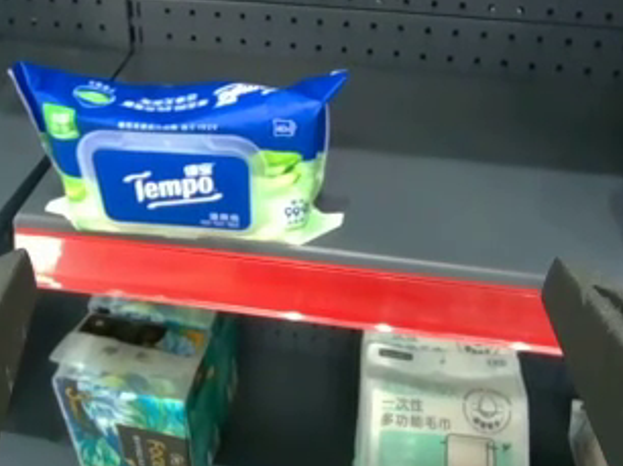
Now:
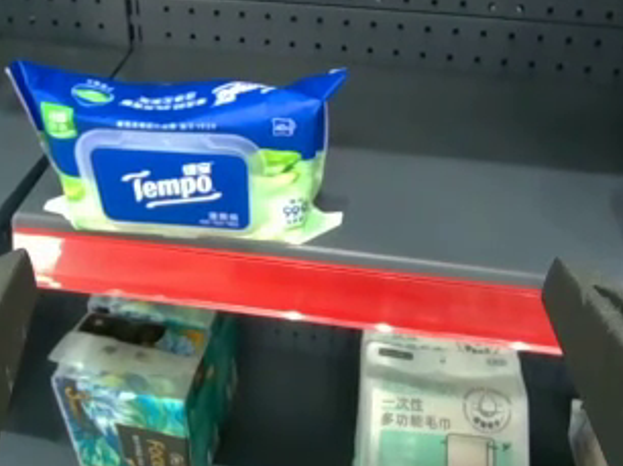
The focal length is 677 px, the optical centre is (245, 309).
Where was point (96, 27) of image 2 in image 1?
[97, 29]
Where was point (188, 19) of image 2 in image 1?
[189, 21]
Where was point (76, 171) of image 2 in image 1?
[78, 172]
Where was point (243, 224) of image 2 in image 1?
[244, 225]
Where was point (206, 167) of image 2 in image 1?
[208, 168]
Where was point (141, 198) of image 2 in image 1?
[142, 199]
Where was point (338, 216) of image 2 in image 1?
[339, 217]
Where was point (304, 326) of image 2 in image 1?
[304, 327]
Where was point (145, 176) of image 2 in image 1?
[147, 176]
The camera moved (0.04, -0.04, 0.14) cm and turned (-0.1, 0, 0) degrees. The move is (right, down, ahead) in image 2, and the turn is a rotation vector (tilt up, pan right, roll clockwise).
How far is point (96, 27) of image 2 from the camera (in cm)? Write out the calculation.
In image 1: (97, 29)
Lens distortion: small
Without the rotation = (97, 29) rotated by (0.1, 0, 0) degrees = (97, 28)
Shift in x = 97 - 96 = 1 px, too small to triangulate
Estimated depth: about 64.4 cm
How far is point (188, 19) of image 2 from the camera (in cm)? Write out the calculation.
In image 1: (189, 21)
Lens distortion: small
Without the rotation = (189, 21) rotated by (0.1, 0, 0) degrees = (189, 20)
Shift in x = 189 - 188 = 1 px, too small to triangulate
Estimated depth: about 62.3 cm
